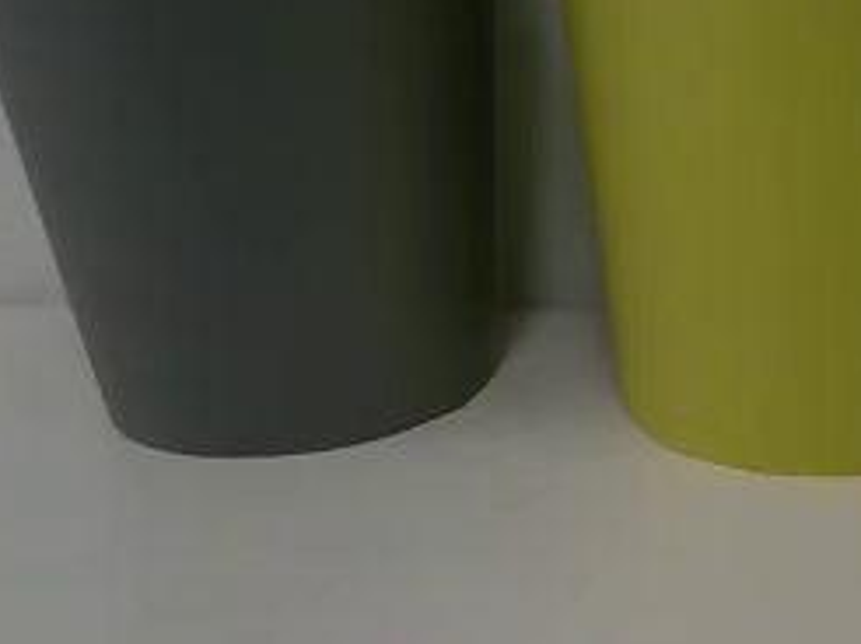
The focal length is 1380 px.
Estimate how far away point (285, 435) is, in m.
0.495
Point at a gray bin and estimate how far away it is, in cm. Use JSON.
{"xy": [243, 71], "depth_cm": 42.8}
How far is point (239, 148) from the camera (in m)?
0.441
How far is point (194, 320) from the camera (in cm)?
47.2
